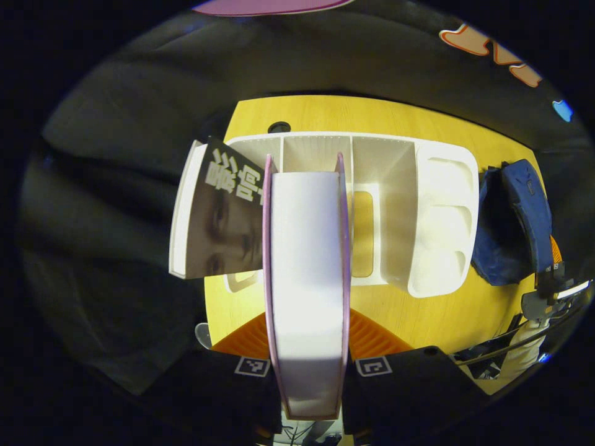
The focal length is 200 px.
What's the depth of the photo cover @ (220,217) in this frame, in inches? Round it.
8 inches from the camera.
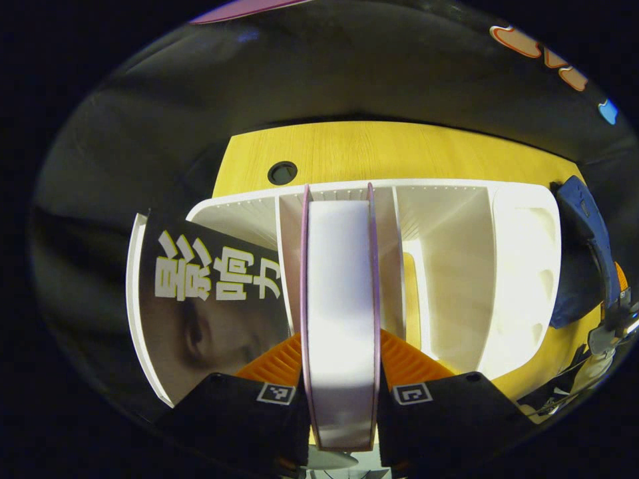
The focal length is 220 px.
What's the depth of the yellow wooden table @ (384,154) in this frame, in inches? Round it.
14 inches from the camera.
